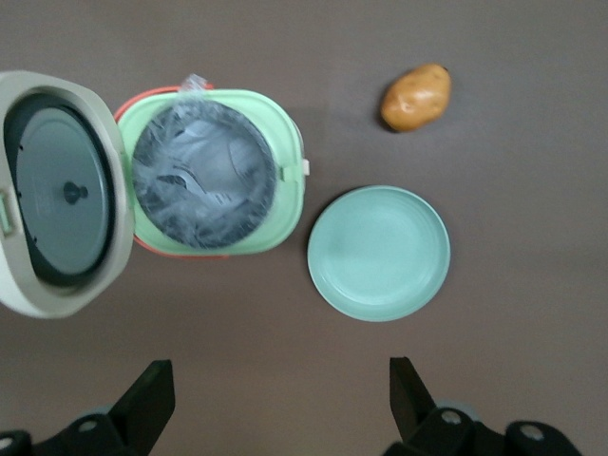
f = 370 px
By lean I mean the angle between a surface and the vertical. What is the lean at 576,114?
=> about 90°
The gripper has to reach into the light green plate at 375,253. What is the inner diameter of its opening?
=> about 18.8 cm
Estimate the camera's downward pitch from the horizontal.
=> about 77°
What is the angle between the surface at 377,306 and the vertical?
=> about 66°
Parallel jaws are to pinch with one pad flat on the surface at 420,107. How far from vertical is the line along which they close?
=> about 13°
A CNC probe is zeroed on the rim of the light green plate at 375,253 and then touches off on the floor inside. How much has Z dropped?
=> about 1.9 cm
